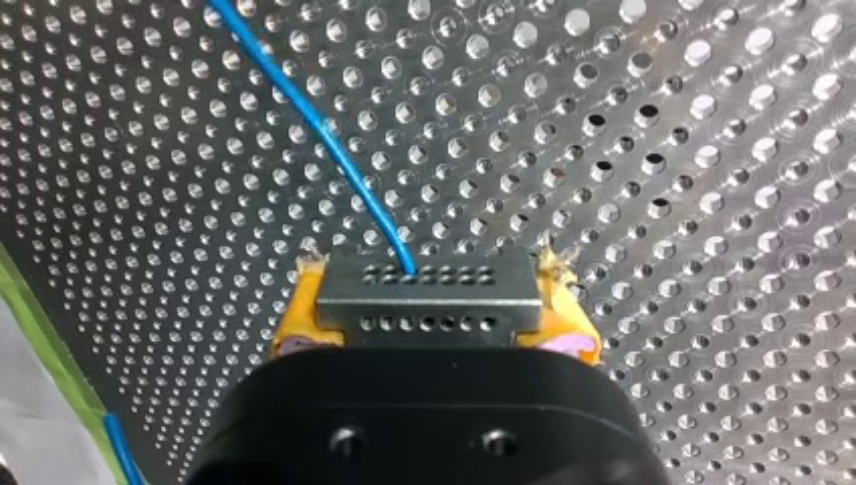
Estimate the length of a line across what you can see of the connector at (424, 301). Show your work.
Physical size ≈ 4.3 cm
Endpoints: (317, 307), (537, 295)
Apparent size = √((537 − 317)² + (307 − 295)²) = 220 px
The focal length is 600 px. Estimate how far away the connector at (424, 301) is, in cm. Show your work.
Distance = focal length × physical size ÷ apparent size = 600 × 4.3 ÷ 220 = 11.7 cm
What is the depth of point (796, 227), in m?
0.238
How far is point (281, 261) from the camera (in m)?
0.347
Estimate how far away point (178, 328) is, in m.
0.415
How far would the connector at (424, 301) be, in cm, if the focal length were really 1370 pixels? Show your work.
Distance = focal length × physical size ÷ apparent size = 1370 × 4.3 ÷ 220 = 26.8 cm
